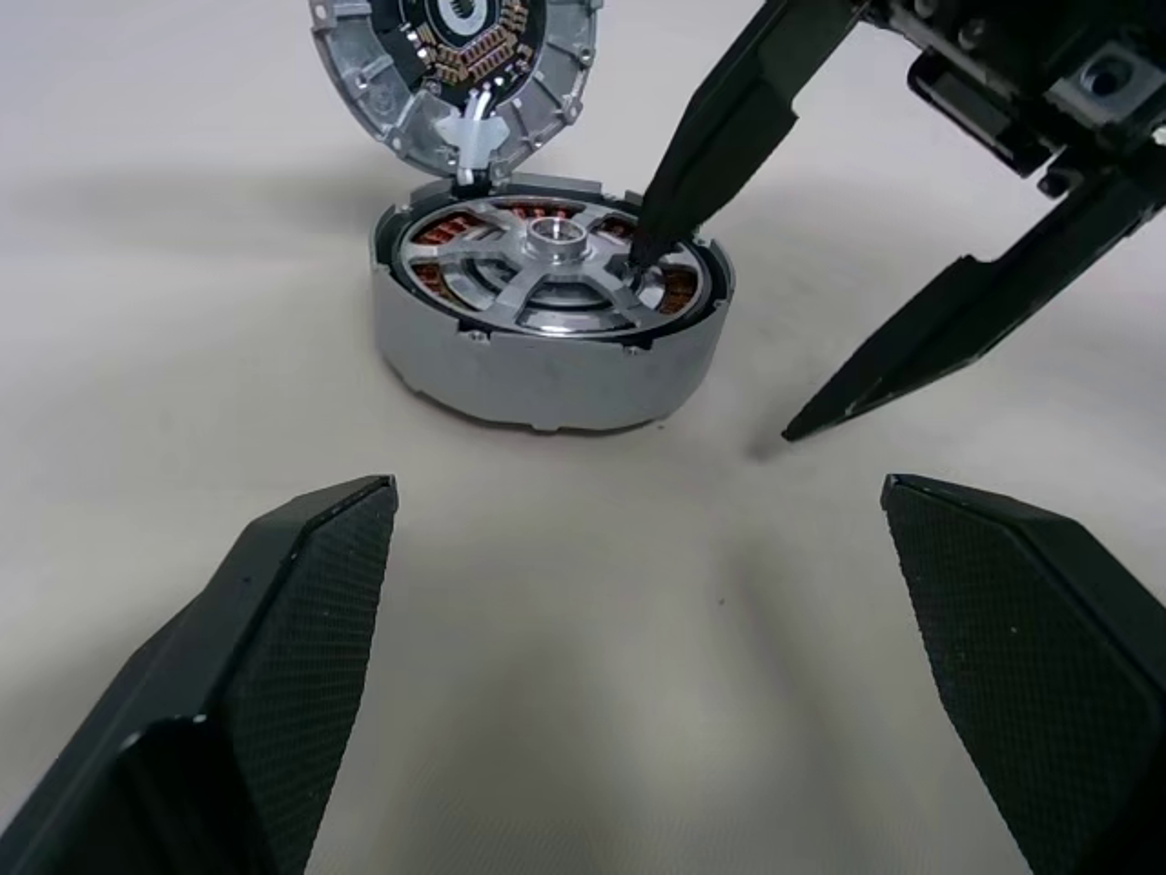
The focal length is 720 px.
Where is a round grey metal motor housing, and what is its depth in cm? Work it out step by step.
Position in the image: (512, 319)
Opposite edges: (373, 277), (721, 330)
Apparent span = √((721 − 373)² + (330 − 277)²) = 352 px
Actual span ≈ 8.4 cm
Depth = focal length × actual span / apparent span = 720 × 8.4 / 352 = 17.2 cm
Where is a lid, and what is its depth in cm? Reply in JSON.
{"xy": [467, 86], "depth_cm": 21.0}
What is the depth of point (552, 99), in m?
0.224
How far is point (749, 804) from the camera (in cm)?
11.4
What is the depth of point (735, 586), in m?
0.147
